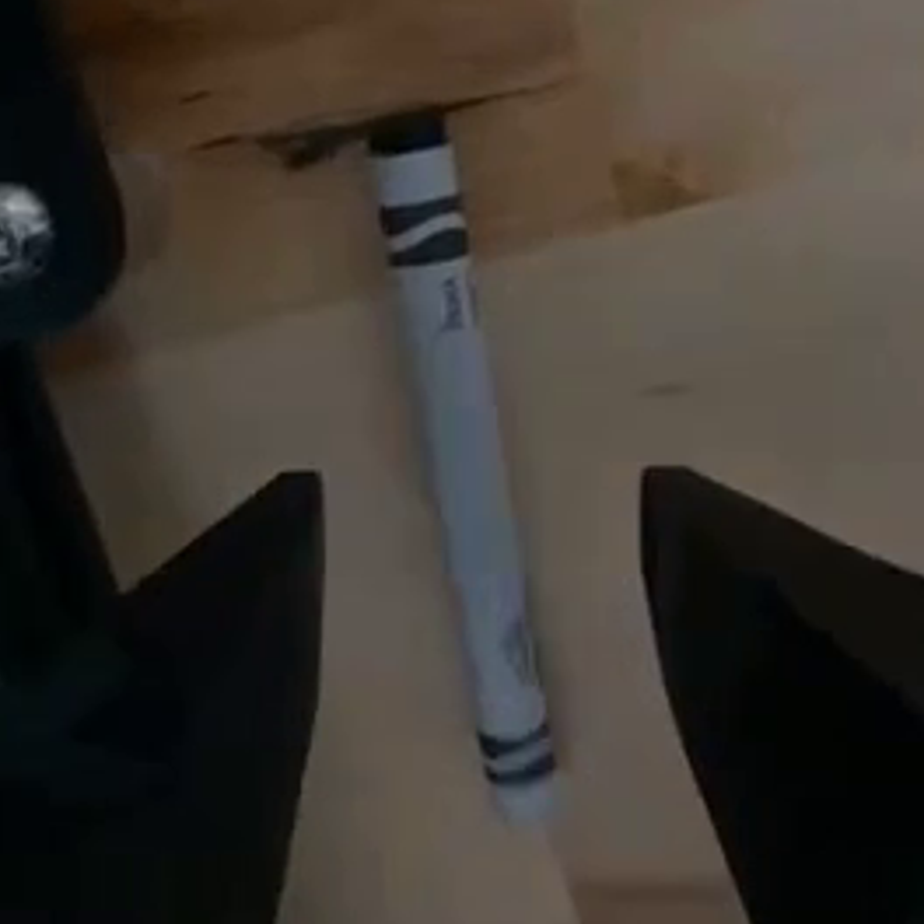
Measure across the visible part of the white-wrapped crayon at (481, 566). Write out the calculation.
Actual size ≈ 8.6 cm
Edges: (405, 116), (524, 821)
Size in pixels = √((524 - 405)² + (821 - 116)²) = 715 px
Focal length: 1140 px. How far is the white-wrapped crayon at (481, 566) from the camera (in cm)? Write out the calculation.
Distance from the camera = focal length · actual size / size in pixels = 1140 · 8.6 / 715 = 13.7 cm
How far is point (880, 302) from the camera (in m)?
0.119
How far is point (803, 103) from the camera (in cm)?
11.6
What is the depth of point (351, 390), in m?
0.130
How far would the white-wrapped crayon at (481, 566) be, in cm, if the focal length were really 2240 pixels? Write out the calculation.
Distance from the camera = focal length · actual size / size in pixels = 2240 · 8.6 / 715 = 26.9 cm
